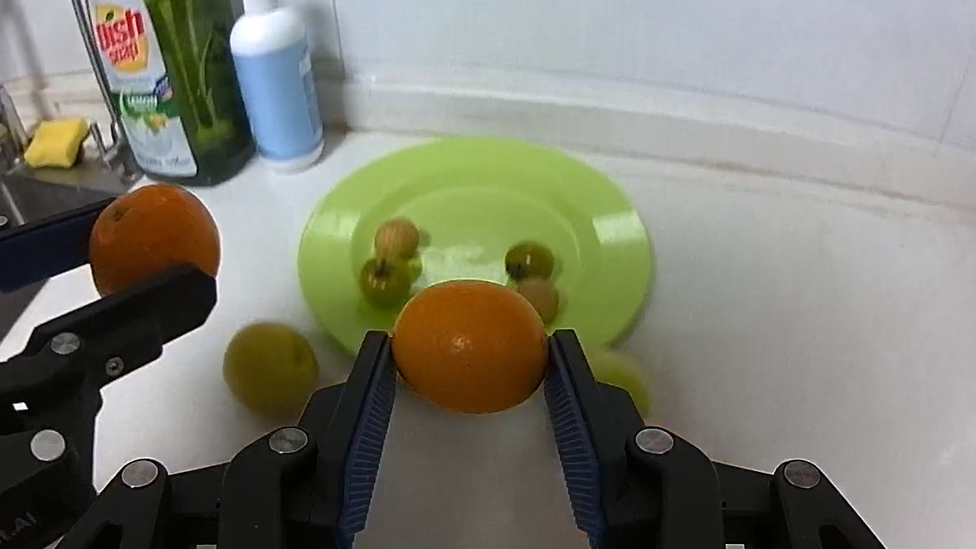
**Question:** If the smoother orange at column 471, row 347 stays put, does the green dish soap bottle at column 168, row 60 need a nudge closer to the camera or farther from the camera to meet it?
**Answer:** closer

**Question:** Which horizontal direction in the frame leads the smoother orange at column 471, row 347 to the yellow sponge?
**Answer:** left

**Question:** In the displayed image, does the yellow-green fruit at column 269, row 368 lie down or up relative to the yellow sponge?
**Answer:** down

**Question:** From the viewpoint of the camera, is the yellow sponge to the right or left of the yellow-green fruit at column 269, row 368?
**Answer:** left

**Question:** If the yellow-green fruit at column 269, row 368 were slid to the green plate at column 595, row 217, which way would it move in the image, down or up?
**Answer:** up

